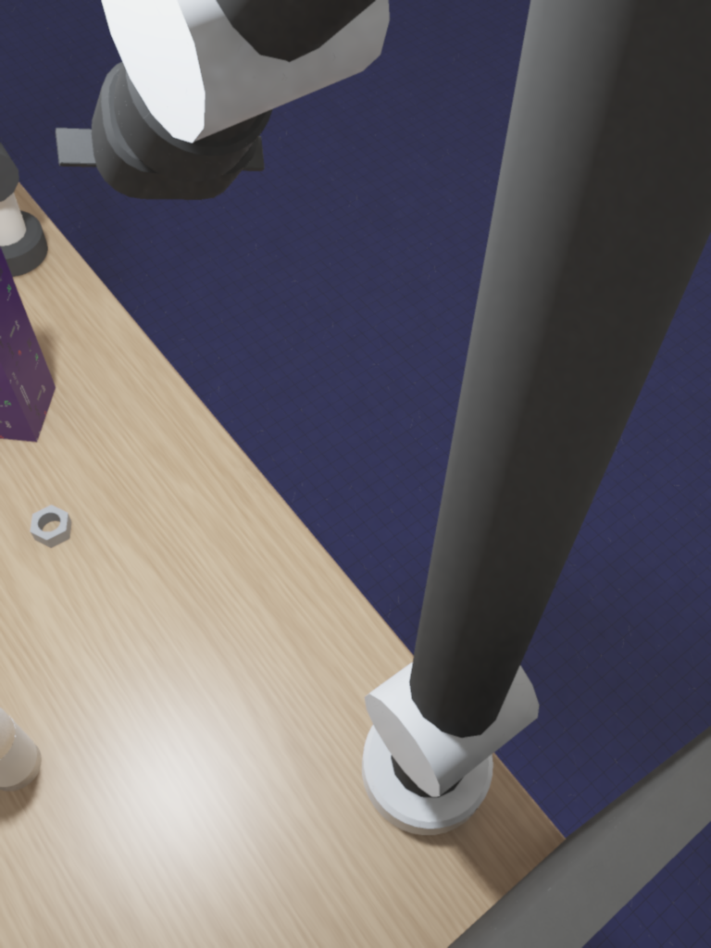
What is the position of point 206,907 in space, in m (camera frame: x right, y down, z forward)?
(-0.112, 0.327, 0.674)

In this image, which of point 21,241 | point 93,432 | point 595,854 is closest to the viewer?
point 595,854

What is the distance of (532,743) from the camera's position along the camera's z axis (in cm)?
168.2

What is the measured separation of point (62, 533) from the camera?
820 mm

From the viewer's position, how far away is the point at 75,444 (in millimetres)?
890

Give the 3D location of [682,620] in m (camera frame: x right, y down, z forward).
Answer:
(0.670, 0.300, 1.829)

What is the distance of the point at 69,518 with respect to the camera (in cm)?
83.6

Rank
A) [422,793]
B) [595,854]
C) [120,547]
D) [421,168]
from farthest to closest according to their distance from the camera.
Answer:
[421,168]
[120,547]
[422,793]
[595,854]

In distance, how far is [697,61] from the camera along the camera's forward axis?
0.186 m

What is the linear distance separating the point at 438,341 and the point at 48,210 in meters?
1.105

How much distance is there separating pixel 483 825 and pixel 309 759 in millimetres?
149

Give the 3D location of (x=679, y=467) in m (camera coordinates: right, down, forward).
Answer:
(0.735, -0.014, 2.030)

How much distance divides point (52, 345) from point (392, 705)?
0.598 m

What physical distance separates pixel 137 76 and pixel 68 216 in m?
2.182

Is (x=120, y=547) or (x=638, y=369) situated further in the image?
(x=120, y=547)

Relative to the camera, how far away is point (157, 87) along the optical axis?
0.355 meters

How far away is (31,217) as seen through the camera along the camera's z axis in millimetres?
1008

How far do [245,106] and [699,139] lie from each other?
196 millimetres

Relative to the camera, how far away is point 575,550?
1.905 meters

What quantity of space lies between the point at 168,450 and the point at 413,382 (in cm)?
129.3

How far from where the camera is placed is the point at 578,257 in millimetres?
234

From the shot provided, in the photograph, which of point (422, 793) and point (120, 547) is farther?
point (120, 547)
